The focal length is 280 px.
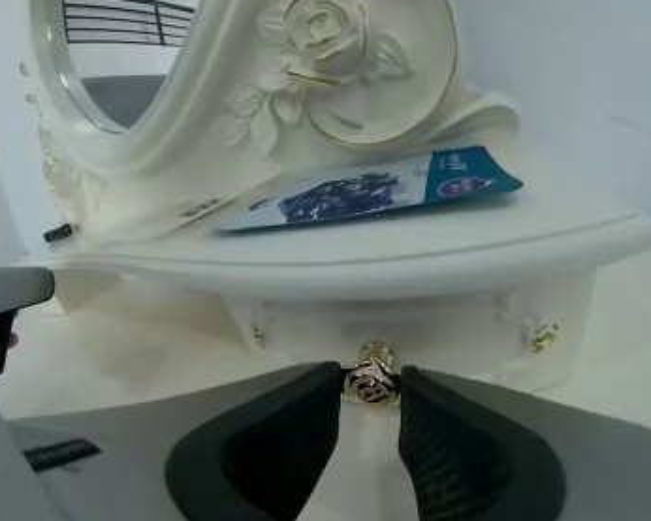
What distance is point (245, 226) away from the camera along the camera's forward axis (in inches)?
5.48

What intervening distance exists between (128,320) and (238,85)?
27.4cm

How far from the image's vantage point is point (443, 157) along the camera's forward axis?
14.6 centimetres

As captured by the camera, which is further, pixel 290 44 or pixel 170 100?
pixel 170 100

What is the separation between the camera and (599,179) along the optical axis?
6.43 inches

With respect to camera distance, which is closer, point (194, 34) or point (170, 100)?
point (194, 34)

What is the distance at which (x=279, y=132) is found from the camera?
0.678 ft

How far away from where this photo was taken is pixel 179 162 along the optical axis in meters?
0.259

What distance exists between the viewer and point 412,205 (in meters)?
0.100

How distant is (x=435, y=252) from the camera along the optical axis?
83 mm

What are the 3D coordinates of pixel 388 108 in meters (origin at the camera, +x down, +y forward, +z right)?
(-0.100, 0.166, 0.040)

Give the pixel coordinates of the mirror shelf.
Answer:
(520, 247)

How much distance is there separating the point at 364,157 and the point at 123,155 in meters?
0.271

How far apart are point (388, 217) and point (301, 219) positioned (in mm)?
44

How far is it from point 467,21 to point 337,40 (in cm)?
10.5

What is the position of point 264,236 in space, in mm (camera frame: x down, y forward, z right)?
(-11, 129, -28)

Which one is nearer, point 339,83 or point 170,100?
point 339,83

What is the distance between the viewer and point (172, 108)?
0.715ft

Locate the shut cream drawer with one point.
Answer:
[428,318]
